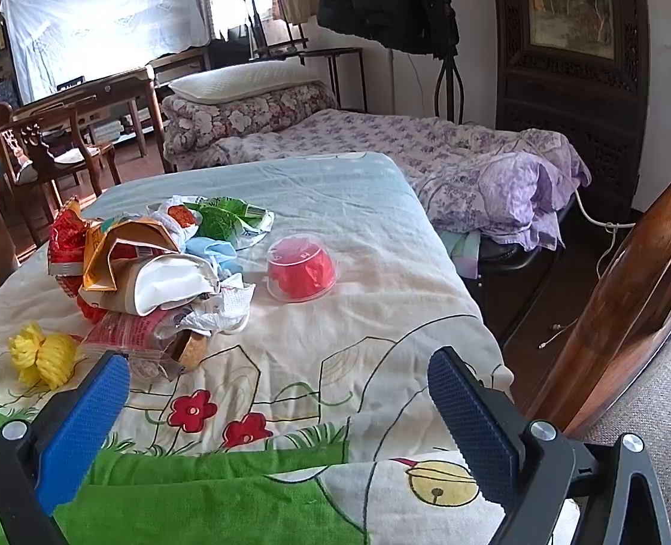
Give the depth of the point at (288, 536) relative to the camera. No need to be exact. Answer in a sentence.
In this image, the depth of the point at (288, 536) is roughly 0.10 metres.
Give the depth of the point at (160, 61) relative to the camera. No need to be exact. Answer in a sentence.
In this image, the depth of the point at (160, 61) is roughly 2.81 metres.
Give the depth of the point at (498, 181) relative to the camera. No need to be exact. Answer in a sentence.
In this image, the depth of the point at (498, 181) is roughly 0.63 metres.
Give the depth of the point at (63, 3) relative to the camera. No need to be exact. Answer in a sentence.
In this image, the depth of the point at (63, 3) is roughly 1.96 metres.
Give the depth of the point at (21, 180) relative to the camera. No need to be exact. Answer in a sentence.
In this image, the depth of the point at (21, 180) is roughly 1.06 metres.
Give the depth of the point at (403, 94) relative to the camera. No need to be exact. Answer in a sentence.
In this image, the depth of the point at (403, 94) is roughly 1.64 metres.
